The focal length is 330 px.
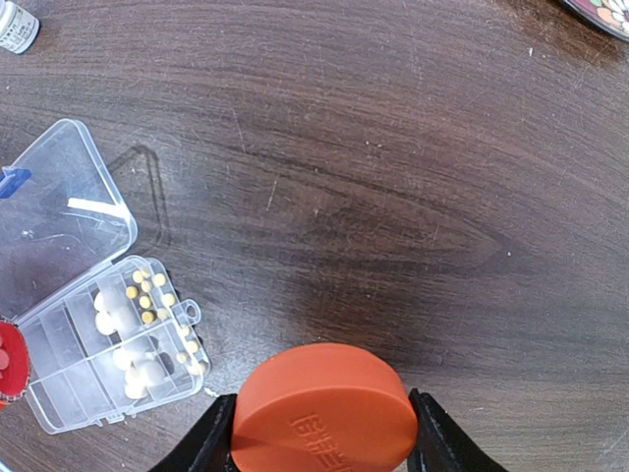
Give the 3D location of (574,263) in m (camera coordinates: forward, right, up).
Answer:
(0.131, 0.126, -0.014)

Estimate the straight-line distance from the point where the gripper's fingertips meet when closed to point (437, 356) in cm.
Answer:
6.6

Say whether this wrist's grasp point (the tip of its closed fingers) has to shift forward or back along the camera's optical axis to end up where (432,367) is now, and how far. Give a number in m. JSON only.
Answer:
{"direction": "forward", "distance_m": 0.042}

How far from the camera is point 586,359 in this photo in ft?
0.43

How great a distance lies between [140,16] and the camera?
0.468ft

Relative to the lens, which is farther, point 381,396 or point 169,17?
point 169,17

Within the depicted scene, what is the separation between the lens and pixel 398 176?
13.5cm

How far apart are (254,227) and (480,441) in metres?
0.15

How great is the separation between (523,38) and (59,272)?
27.8cm

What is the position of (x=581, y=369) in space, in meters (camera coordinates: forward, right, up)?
(0.130, 0.140, -0.073)

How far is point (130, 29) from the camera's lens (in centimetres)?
14.3

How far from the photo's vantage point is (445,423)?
0.234ft

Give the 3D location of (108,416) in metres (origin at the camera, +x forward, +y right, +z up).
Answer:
(0.125, -0.105, -0.091)

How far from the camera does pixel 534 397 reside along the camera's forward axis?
0.13 meters

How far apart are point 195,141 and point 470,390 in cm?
17.2

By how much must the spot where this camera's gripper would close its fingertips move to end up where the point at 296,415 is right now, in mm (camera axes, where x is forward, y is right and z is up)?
(-22, -7, 12)

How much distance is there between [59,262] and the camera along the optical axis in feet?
0.47

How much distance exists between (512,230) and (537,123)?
55 mm

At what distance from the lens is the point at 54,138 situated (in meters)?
0.14

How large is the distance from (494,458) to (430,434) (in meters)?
0.11

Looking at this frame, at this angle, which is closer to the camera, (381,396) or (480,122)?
(381,396)

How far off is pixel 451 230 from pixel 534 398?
101 mm

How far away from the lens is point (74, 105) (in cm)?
14.4

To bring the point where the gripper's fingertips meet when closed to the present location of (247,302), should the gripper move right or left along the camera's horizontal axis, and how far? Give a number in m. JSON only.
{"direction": "left", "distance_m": 0.033}

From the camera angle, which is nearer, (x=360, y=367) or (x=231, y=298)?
(x=360, y=367)
